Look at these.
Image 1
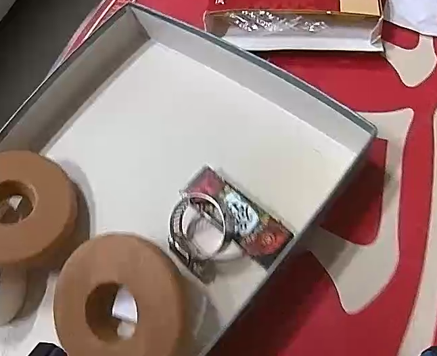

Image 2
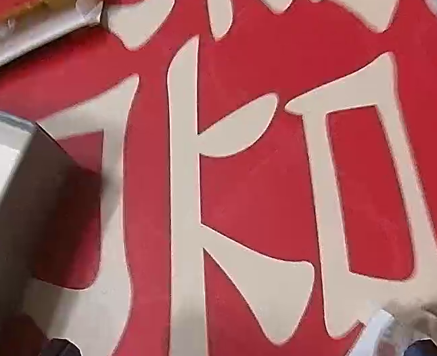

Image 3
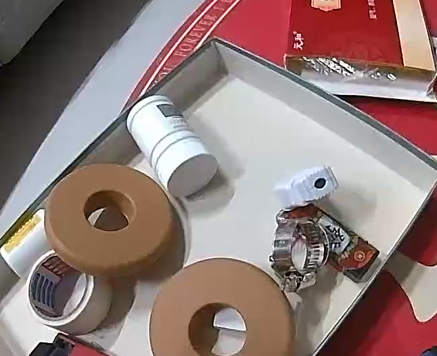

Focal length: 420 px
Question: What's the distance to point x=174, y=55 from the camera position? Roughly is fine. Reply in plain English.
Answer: That's 378 mm.

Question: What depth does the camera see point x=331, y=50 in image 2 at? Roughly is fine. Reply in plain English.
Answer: Its depth is about 176 mm.

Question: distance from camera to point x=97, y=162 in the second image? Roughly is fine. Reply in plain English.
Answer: 175 mm from the camera.

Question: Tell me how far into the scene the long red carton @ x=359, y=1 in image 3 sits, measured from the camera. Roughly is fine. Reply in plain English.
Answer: It's roughly 352 mm from the lens.

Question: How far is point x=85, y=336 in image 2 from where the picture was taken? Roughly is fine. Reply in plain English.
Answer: Maybe 144 mm.

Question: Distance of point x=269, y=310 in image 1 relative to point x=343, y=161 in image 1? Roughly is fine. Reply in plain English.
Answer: ~98 mm

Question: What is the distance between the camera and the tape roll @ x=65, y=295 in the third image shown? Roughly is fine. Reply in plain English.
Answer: Roughly 269 mm from the viewpoint.

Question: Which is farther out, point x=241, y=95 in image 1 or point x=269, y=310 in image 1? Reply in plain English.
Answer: I'd go with point x=241, y=95 in image 1.

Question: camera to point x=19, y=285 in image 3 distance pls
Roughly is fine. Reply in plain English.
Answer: It's about 281 mm away.

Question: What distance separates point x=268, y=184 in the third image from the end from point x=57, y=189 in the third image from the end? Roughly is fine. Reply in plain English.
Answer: Looks like 128 mm.

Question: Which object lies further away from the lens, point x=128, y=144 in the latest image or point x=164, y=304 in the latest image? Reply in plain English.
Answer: Point x=128, y=144 in the latest image.

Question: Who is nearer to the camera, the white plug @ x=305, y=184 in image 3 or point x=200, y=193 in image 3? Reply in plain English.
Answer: It's the white plug @ x=305, y=184 in image 3.

